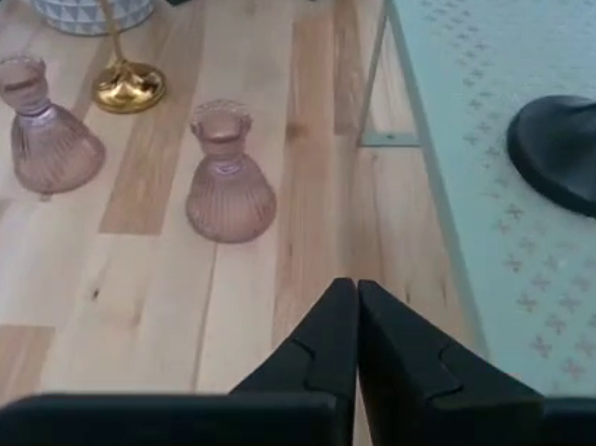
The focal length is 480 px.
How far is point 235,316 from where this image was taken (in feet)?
1.048

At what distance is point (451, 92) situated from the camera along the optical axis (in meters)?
0.229

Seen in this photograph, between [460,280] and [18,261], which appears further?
[18,261]

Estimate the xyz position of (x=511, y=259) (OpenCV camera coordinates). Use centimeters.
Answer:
(8.0, 1.4, 17.5)

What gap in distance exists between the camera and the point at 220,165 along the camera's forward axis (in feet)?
1.058

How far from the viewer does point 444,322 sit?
0.323m

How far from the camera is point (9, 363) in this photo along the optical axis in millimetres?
295

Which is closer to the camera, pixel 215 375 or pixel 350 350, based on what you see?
pixel 350 350

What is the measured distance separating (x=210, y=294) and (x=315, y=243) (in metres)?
0.085

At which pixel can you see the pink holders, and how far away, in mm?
(227, 171), 327 mm

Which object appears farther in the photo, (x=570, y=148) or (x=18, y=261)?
(x=18, y=261)

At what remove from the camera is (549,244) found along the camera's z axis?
180 millimetres

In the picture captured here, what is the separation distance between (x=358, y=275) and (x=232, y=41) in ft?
0.970

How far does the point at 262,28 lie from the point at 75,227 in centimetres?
29.4

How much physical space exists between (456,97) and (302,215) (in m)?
0.170

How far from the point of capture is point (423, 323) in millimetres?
79

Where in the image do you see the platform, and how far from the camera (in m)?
[574,228], 0.185 m

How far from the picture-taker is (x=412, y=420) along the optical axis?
6.3 centimetres

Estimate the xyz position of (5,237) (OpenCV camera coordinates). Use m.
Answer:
(-0.211, 0.011, 0.347)
